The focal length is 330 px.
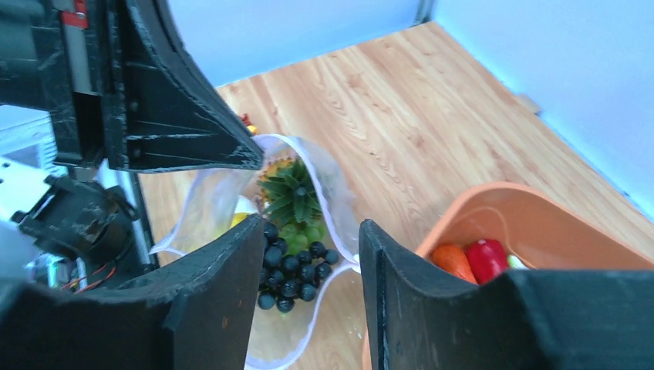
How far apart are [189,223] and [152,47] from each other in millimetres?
137

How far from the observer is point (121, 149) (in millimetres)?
174

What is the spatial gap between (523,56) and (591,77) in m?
0.13

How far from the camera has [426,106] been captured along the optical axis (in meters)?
0.63

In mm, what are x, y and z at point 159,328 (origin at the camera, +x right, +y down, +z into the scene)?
(-29, 26, 57)

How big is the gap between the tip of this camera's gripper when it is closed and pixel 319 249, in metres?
0.22

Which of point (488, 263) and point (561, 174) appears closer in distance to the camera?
point (488, 263)

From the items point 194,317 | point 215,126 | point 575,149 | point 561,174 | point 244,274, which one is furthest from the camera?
point 575,149

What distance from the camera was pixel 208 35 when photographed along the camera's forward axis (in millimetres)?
612

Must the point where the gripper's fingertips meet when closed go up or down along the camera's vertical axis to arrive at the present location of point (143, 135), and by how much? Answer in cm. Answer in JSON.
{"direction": "up", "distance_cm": 4.5}

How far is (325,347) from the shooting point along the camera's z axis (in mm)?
417

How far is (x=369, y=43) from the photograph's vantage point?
0.73m

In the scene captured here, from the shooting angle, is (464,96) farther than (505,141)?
Yes

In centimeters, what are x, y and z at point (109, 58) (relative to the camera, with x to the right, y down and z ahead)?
(-9.4, -5.5, 14.4)

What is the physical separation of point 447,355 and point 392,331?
24 mm

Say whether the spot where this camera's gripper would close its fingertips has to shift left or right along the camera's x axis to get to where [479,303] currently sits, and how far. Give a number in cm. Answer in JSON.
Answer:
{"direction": "right", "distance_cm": 2.4}

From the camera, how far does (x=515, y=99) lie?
0.65 m

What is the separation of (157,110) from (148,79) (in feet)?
0.06

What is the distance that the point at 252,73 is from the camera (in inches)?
28.37

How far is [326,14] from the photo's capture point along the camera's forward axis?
693 millimetres

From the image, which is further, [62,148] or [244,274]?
[62,148]

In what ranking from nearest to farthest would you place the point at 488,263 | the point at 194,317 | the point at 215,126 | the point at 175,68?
the point at 194,317 → the point at 175,68 → the point at 215,126 → the point at 488,263

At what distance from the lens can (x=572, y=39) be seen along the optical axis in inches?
21.35

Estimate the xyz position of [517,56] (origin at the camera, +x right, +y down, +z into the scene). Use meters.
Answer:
(0.378, -0.247, 0.641)

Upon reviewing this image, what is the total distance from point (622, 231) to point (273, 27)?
69.9 cm

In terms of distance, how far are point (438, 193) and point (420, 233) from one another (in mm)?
79

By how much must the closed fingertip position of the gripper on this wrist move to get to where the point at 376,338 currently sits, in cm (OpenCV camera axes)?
(2.1, 2.7, -5.3)
